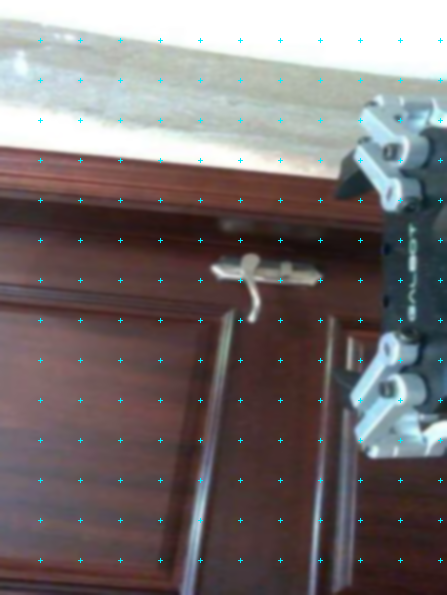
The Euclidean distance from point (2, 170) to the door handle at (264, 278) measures 34.8 centimetres.
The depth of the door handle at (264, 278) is 58.6 centimetres.
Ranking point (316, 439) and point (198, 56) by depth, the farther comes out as point (198, 56).
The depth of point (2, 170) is 53.6 centimetres.
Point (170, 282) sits 59.3 centimetres from the camera.
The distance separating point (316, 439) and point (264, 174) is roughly 40.7 centimetres.
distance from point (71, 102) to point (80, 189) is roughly 16.0 centimetres
